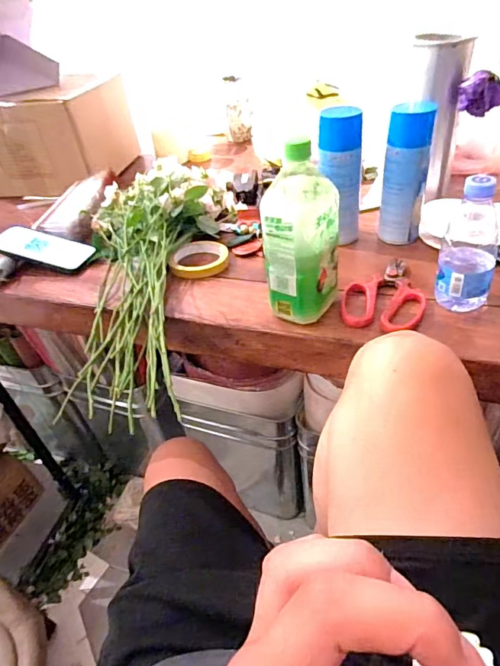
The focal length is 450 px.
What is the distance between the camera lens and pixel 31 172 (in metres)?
1.02

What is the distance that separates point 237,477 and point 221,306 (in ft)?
2.31

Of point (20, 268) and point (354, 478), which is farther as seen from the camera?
point (20, 268)

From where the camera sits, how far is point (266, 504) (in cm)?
120.4

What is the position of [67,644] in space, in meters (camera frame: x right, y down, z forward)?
(-0.418, 0.716, 1.012)

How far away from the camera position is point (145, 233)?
0.74m

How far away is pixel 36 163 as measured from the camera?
100.1cm

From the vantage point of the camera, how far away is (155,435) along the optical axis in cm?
111.8

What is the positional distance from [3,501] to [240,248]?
32.60 inches

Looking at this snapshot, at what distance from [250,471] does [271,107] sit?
3.073 ft

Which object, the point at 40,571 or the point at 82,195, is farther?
the point at 40,571

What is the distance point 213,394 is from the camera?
0.88 metres

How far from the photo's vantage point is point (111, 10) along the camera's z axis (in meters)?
1.78

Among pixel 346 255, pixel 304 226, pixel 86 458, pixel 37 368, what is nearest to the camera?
pixel 304 226

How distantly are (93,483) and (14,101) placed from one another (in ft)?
3.14

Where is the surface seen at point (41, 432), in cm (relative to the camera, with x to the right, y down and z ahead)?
(-61.2, 29.6, 132.7)

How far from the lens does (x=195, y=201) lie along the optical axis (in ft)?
2.55

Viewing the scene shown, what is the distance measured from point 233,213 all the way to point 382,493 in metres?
0.60

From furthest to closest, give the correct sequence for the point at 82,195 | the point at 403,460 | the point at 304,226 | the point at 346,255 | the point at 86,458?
the point at 86,458 > the point at 82,195 > the point at 346,255 > the point at 304,226 > the point at 403,460

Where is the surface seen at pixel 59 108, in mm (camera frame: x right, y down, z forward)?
(-372, -439, 912)

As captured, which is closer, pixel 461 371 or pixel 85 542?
pixel 461 371

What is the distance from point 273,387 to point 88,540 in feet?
2.35

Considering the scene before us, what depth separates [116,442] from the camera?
1315 millimetres
